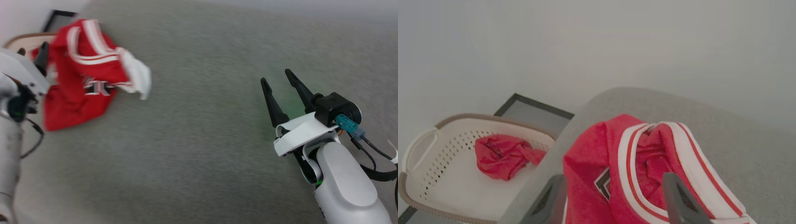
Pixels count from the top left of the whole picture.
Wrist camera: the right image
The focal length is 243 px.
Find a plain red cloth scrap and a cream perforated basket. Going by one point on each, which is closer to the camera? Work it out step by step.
Plain red cloth scrap: at (503, 154), depth ~ 57.9 cm
Cream perforated basket: at (417, 201), depth ~ 47.5 cm
Comparison: 47.5 < 57.9
Closer: cream perforated basket
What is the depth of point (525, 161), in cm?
58.7
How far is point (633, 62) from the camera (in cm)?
51.0
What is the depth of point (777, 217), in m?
0.272
